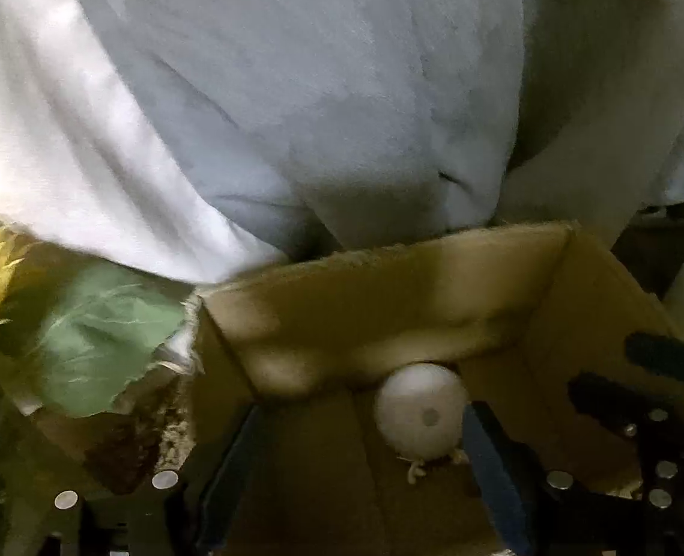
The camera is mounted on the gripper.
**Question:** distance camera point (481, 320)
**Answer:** 24.3 cm.

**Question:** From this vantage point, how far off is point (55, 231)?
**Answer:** 14.5 cm.

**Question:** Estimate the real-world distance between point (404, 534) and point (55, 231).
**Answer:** 27.9 cm.

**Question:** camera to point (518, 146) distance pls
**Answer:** 19.4 cm.

